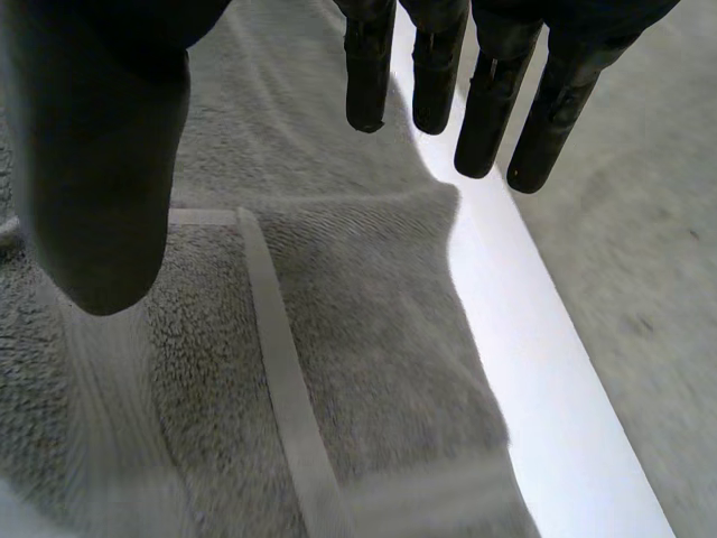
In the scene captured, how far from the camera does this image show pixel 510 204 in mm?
641

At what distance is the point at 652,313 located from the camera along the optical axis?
0.524 m

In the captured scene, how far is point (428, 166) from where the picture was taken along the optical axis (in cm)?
49.5

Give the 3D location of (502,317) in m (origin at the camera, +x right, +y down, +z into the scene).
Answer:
(0.155, 0.055, 0.462)

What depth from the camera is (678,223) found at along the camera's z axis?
515 mm

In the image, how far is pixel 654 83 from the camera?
54.6 centimetres

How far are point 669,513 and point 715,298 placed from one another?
0.812 ft

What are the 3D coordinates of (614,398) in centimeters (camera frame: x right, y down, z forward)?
(32.2, 16.5, 54.2)

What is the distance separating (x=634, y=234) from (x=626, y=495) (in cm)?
30.0

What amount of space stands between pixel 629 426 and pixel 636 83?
430 millimetres

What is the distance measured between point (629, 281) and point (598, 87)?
265 millimetres

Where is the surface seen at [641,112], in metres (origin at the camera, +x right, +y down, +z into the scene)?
(0.363, -0.193, 0.554)

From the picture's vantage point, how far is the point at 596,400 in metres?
0.522

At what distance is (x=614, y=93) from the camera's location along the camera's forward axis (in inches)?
22.76

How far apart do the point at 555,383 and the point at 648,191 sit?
272mm

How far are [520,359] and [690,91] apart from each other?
1.269ft

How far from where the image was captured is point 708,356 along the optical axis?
19.05 inches

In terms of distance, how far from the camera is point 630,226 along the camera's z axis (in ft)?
1.806
